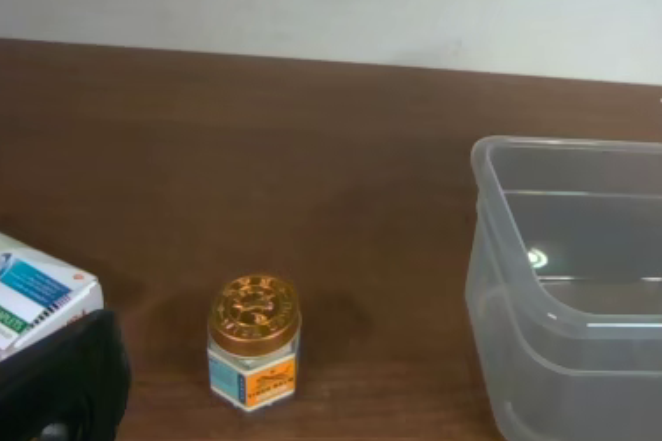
Query: What distance lies between the container at (648,224) and the tips of the gripper? (Unit: centimetres)
Result: approx. 29.2 centimetres
Query: Robot, how far are your fingertips from the gold lid? (Unit: centimetres)
Result: approx. 16.9 centimetres
